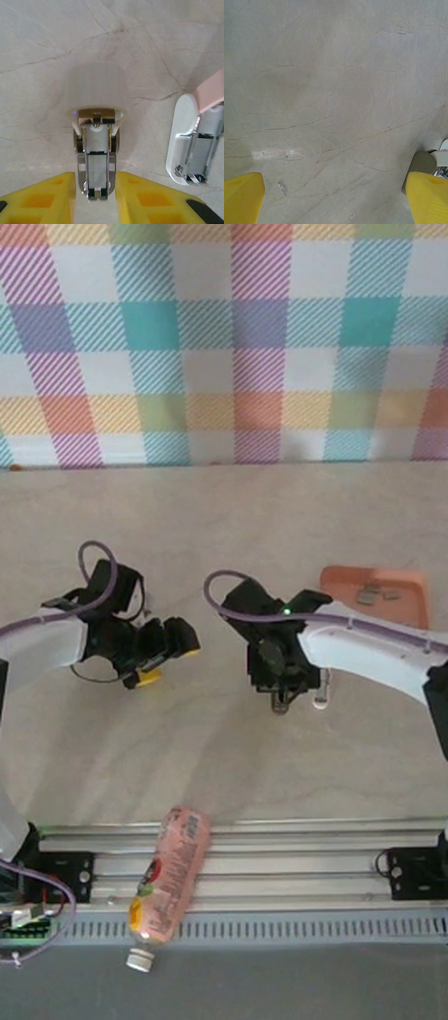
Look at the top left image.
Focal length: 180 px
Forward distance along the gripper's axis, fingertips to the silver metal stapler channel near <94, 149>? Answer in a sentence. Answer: The axial distance from the jaws to the silver metal stapler channel near <94, 149> is 0.8 inches.
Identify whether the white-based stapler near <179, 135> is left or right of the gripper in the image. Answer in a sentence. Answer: In the photo, the white-based stapler near <179, 135> is found to the right of the gripper.
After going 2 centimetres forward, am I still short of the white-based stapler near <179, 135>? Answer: Yes.
